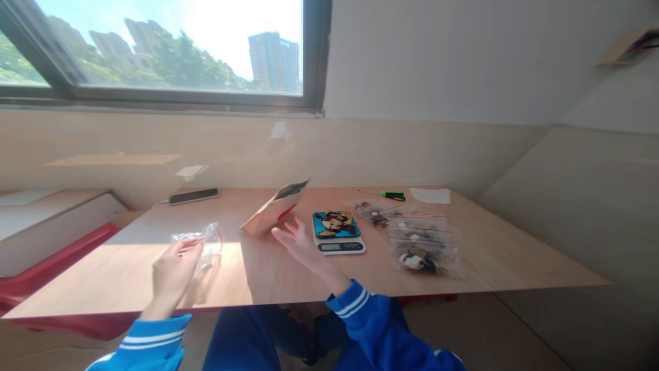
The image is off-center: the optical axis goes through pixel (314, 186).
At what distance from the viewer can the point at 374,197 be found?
65.9cm

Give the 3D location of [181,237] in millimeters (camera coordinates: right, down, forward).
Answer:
(-314, 160, 389)

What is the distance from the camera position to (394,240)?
1.373 feet

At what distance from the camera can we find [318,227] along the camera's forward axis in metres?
0.48

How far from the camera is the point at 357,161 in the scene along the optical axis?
959 millimetres

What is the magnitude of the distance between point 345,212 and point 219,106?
611 mm

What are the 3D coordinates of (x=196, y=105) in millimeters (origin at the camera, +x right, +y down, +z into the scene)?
(-379, -350, 530)

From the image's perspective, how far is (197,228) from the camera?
0.49 meters

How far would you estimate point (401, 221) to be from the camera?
0.48 metres

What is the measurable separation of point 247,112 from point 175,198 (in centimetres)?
49.4

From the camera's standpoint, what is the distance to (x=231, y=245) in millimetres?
440

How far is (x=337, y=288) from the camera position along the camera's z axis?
263mm

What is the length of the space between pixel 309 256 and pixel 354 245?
209mm

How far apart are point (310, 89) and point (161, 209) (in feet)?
2.34

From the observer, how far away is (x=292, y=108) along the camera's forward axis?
54.0cm

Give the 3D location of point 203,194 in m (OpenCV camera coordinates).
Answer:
(-0.442, 0.043, 0.655)
